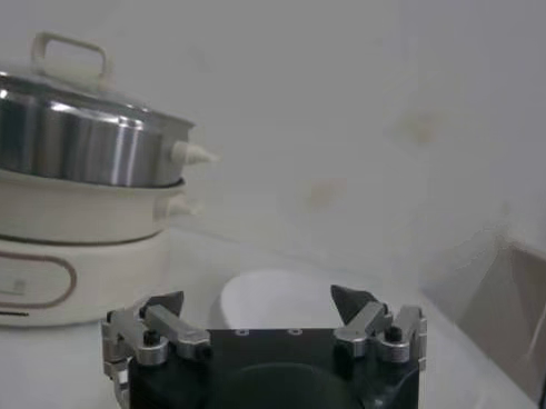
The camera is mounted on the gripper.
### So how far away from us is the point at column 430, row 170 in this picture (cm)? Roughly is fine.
77cm.

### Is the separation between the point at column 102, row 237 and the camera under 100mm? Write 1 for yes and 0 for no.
0

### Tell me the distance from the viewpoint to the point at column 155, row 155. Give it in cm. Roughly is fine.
36cm.

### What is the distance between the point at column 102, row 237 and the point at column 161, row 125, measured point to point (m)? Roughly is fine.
0.12m.

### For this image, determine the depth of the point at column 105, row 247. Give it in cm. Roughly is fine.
35cm.

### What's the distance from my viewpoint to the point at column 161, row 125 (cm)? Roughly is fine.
37cm.

